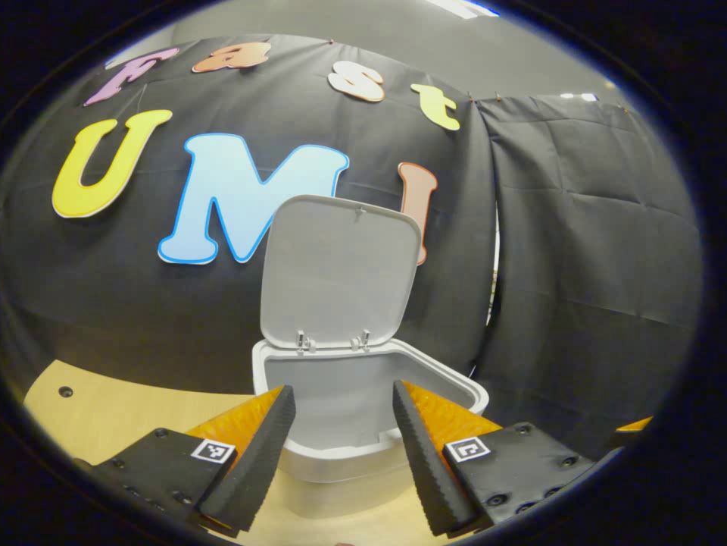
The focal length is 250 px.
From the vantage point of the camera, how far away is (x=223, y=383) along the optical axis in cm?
46.7

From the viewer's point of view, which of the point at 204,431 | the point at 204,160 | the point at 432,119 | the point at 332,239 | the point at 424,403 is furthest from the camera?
the point at 432,119

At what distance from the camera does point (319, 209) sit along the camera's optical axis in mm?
277

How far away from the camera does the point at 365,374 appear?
32.9 centimetres

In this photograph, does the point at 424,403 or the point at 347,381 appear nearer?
the point at 424,403

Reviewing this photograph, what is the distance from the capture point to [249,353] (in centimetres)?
48.6

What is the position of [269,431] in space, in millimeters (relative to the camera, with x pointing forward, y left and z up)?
(79, 40, -79)

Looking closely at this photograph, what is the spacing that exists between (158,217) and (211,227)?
129 mm

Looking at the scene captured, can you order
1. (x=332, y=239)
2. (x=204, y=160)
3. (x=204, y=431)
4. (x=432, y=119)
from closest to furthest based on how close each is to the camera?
(x=204, y=431), (x=332, y=239), (x=204, y=160), (x=432, y=119)

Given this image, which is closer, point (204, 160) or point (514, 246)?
point (204, 160)

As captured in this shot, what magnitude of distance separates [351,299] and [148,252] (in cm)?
43.1

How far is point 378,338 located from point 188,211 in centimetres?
45.2

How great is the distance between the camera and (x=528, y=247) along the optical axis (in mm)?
711

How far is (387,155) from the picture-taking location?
2.006 feet

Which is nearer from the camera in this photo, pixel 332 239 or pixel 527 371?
pixel 332 239

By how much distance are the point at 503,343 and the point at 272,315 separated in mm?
752

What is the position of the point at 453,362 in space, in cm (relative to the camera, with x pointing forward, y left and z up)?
(82.6, -35.4, -38.0)

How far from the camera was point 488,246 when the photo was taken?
2.612ft

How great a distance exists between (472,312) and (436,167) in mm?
584

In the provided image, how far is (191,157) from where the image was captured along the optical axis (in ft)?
1.199

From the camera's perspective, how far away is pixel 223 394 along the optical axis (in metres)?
0.459

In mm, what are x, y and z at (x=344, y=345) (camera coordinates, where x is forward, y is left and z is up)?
(320, 24, -113)

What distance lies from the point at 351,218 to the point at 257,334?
369mm
